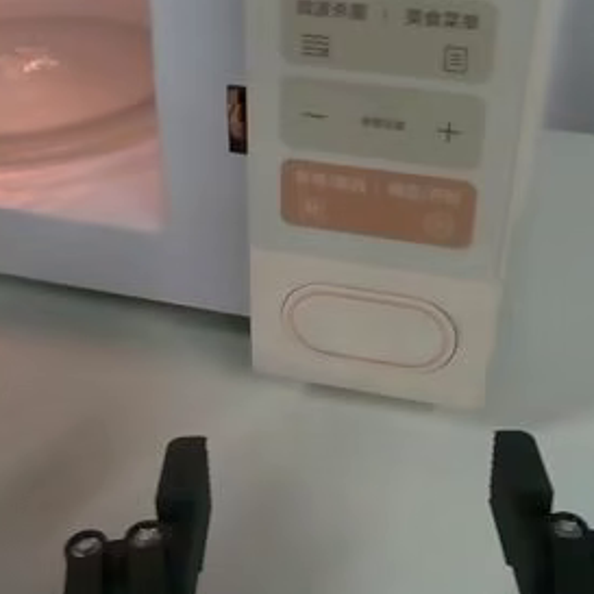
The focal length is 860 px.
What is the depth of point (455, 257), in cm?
25.9
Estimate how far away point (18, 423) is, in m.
0.294
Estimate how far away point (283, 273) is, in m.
0.277
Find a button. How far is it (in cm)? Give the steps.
Location: (370, 329)
Edges: (284, 312), (458, 341)
Size in the image = sqrt((458 - 284)^2 + (341 - 312)^2) = 176 px
Actual size ≈ 5.7 cm
Distance = focal length * actual size / size in the image = 860 * 5.7 / 176 = 27.9 cm
